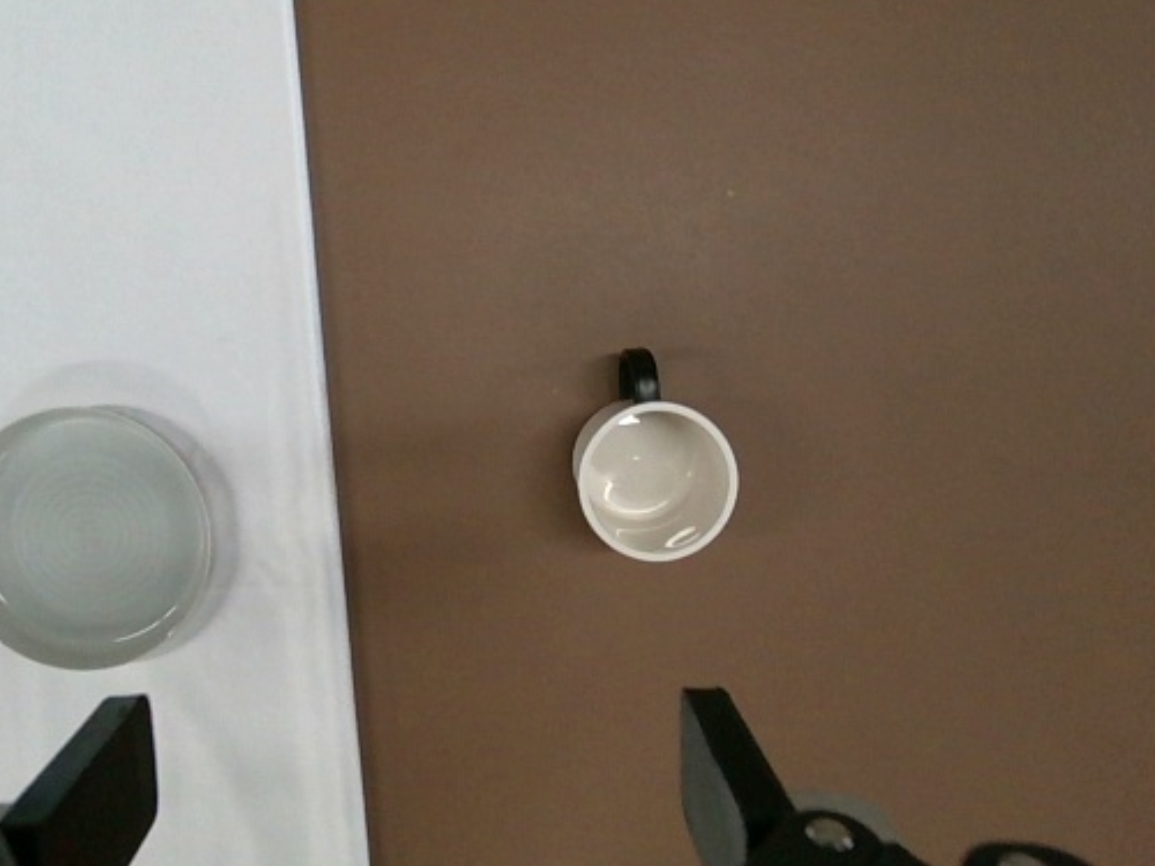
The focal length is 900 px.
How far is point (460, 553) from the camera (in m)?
0.624
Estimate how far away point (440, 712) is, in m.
0.632
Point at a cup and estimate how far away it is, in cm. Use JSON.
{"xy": [652, 465], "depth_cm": 60.8}
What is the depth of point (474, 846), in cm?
63.8
